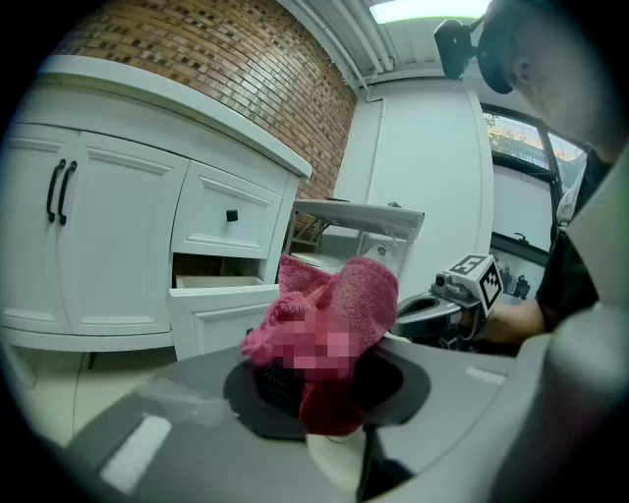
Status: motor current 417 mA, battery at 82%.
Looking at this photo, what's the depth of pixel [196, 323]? approximately 17.0 centimetres
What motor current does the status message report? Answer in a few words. 417 mA
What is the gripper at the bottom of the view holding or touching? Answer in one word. Cloth
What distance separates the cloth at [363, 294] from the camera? approximately 7.8 centimetres
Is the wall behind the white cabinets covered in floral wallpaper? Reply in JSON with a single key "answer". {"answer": "no"}
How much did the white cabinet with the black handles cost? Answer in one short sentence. I can't tell the cabinet's price from a photo.
